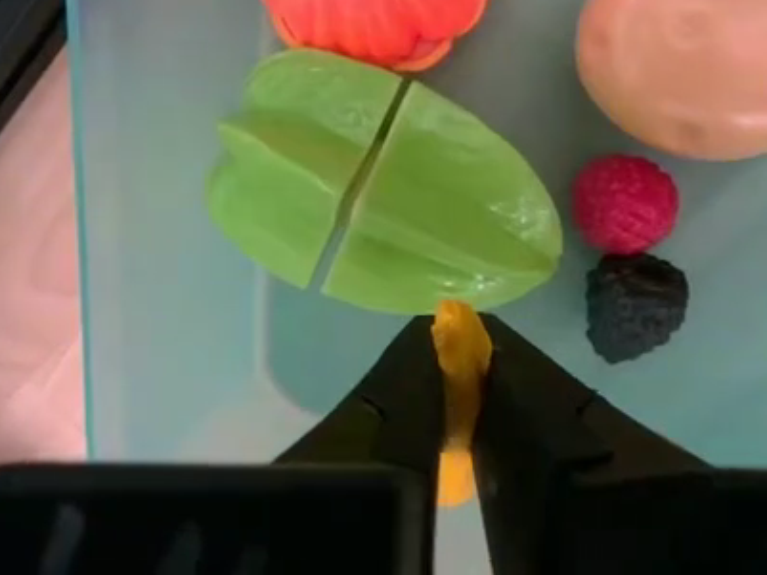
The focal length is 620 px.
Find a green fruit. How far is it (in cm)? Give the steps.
Position in the image: (450, 230)
Opposite edges: (223, 138), (558, 250)
Size in the image = √((558 - 223)² + (250 - 138)²) = 353 px
Physical size ≈ 6.9 cm
Depth = focal length · physical size / size in the image = 620 · 6.9 / 353 = 12.1 cm
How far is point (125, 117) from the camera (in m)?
0.161
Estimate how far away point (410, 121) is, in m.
0.115
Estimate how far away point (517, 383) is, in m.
0.077
